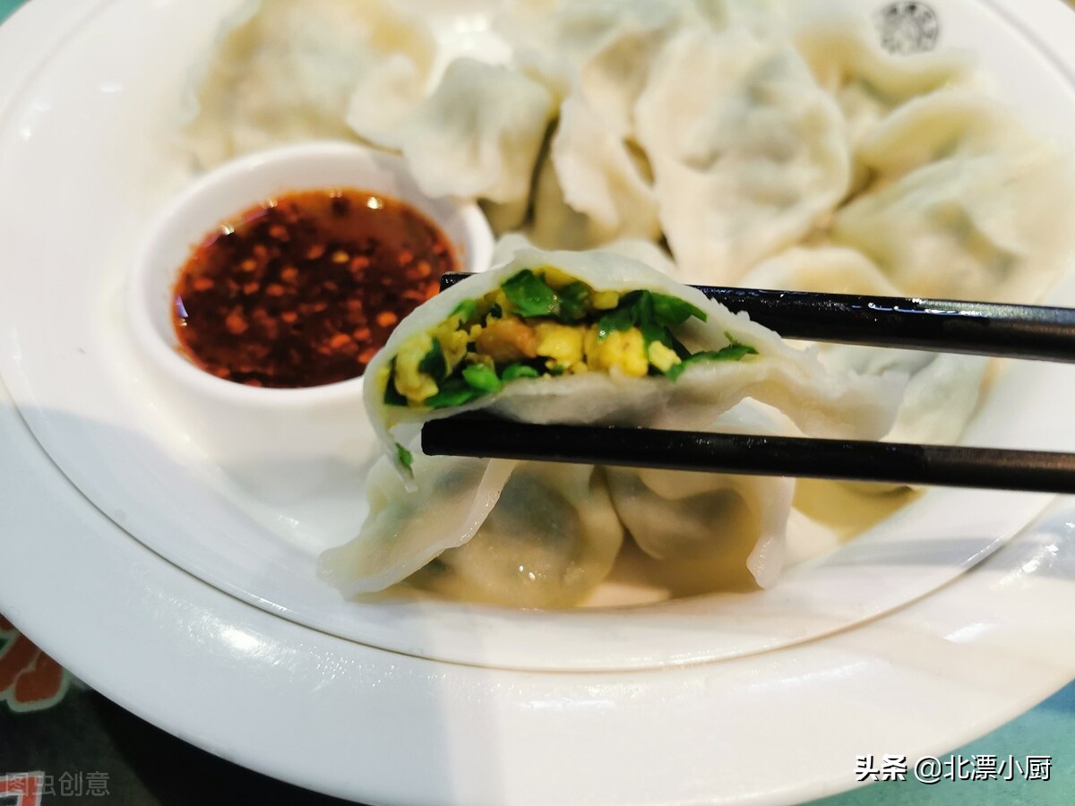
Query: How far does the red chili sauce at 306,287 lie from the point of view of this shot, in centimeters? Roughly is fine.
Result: approx. 20 centimeters
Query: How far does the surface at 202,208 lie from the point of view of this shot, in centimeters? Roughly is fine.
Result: approx. 21 centimeters
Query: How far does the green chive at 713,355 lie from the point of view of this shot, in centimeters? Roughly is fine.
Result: approx. 13 centimeters
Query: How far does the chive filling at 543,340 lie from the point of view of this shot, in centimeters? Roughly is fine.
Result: approx. 12 centimeters
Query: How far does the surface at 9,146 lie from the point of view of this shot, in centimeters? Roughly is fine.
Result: approx. 19 centimeters
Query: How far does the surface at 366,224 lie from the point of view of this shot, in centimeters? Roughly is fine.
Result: approx. 22 centimeters
